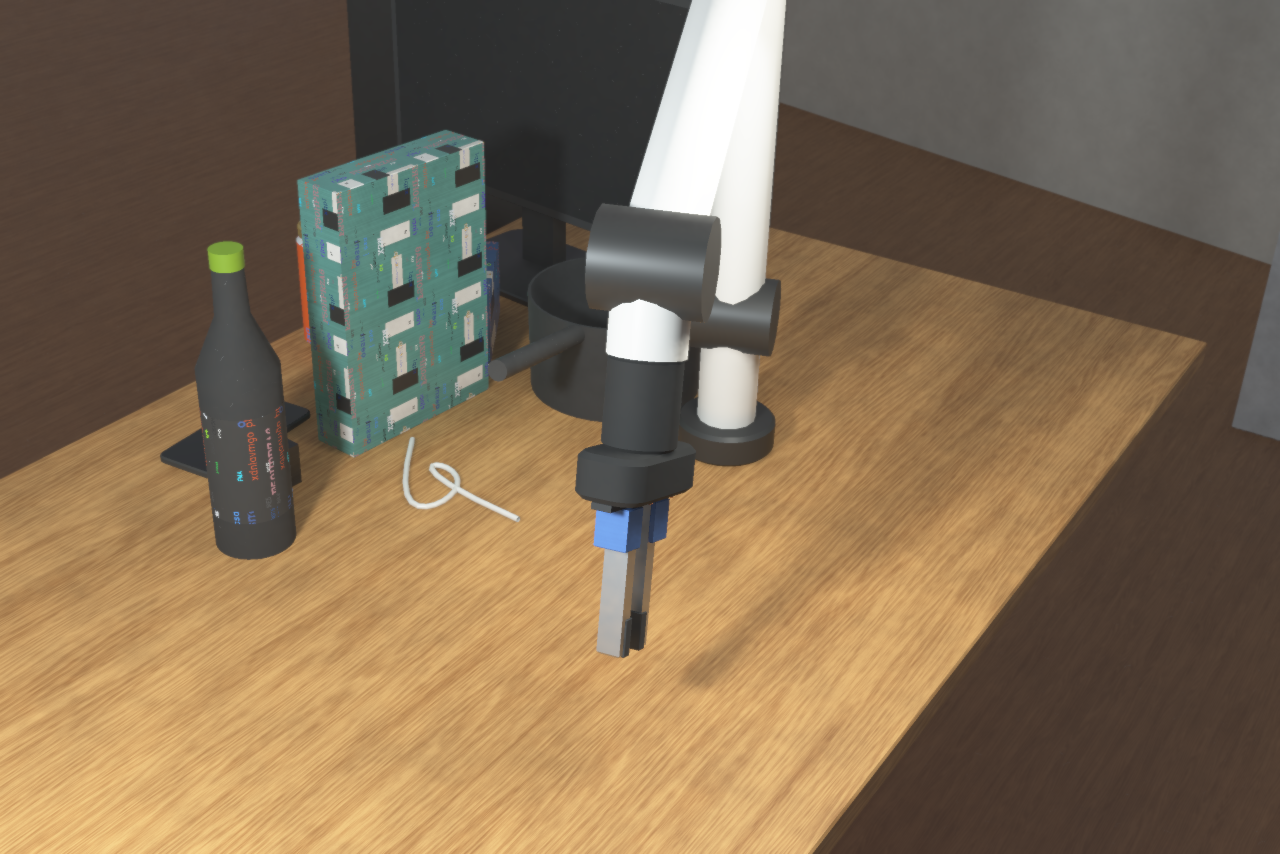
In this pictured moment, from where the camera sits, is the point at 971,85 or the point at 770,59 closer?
the point at 770,59

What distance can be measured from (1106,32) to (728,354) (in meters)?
3.181

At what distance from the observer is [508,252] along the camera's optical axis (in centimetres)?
211.6

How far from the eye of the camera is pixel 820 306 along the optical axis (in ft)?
6.629

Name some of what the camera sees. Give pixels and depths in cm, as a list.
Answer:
- bottle [243, 420]: 141.8 cm

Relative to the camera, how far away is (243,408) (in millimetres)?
1412

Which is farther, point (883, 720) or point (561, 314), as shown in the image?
point (561, 314)

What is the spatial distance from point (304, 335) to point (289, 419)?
7.97 inches

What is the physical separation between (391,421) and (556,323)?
0.673 ft

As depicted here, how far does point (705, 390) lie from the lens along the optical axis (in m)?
1.657

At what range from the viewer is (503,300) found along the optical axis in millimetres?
2008

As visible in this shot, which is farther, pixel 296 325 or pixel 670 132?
pixel 296 325

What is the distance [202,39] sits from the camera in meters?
5.789

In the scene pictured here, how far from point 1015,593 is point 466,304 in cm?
65.6

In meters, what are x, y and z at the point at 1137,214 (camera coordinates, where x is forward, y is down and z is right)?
(4.499, -0.604, 1.415)

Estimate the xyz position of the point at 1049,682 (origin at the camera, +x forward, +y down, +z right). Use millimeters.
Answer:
(2660, 430, 689)

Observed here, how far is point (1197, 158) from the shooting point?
430.9 cm

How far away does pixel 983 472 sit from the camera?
1671mm
